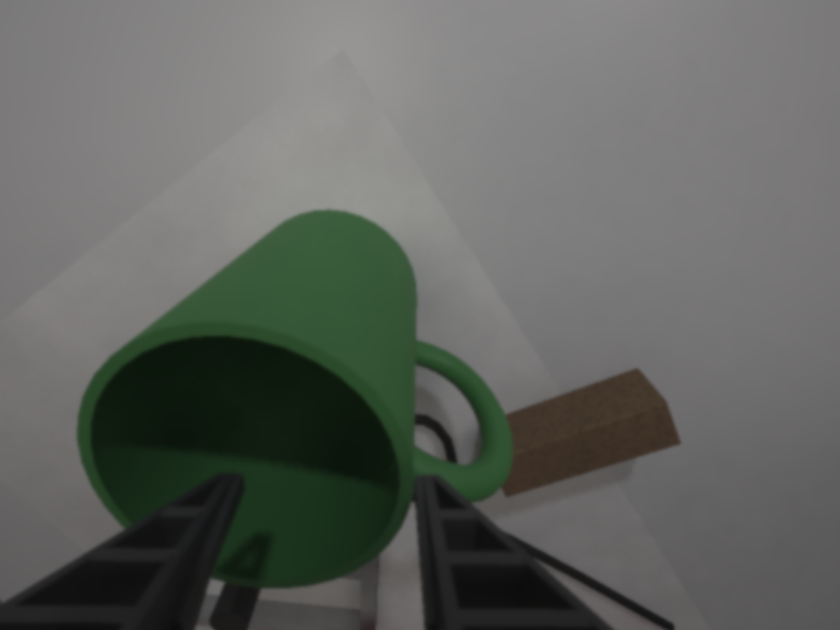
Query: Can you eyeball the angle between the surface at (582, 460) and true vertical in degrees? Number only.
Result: 90
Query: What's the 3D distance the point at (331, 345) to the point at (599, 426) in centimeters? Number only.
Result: 14.4
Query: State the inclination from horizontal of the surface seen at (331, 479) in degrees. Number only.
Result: 90
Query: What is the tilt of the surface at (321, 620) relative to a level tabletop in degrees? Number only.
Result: 90
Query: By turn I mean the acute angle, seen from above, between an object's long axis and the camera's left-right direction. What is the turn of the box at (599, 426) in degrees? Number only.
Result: 25
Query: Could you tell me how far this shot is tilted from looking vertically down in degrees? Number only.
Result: 26
